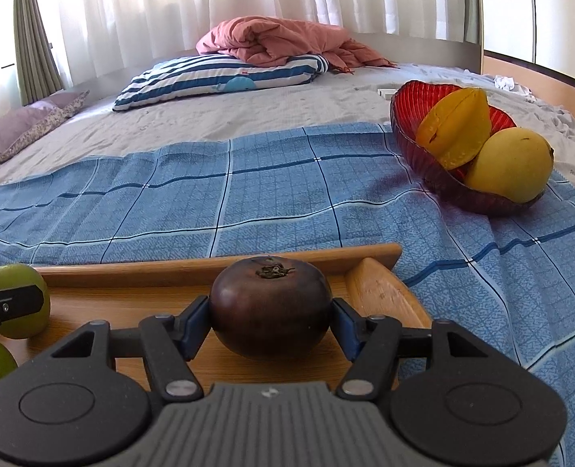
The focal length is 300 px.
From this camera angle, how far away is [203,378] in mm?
154

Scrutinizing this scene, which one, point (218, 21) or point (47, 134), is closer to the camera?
point (47, 134)

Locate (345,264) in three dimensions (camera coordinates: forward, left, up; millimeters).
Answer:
(208, -41, -22)

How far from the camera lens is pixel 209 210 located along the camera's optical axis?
0.300 meters

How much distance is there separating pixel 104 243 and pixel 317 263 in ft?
0.699

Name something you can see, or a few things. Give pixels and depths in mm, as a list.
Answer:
- orange-yellow starfruit [453,126]: 291 mm
- yellow mango [512,165]: 234 mm
- blue checked cloth [275,197]: 310 mm
- dark brown fruit [271,312]: 117 mm

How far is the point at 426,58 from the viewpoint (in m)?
1.276

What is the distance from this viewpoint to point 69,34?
1002 millimetres

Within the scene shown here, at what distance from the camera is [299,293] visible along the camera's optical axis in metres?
0.122

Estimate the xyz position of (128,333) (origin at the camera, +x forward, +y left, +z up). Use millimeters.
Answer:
(85, 51, -33)

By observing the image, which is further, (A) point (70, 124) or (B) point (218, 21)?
(B) point (218, 21)

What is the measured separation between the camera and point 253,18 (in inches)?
30.76

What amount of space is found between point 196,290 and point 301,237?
100 millimetres

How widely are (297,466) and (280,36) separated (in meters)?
0.980

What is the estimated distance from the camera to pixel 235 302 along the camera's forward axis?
120 mm

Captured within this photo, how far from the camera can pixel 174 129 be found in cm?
57.8

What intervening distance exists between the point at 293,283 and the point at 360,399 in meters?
0.072

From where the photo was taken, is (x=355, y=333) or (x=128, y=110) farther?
(x=128, y=110)
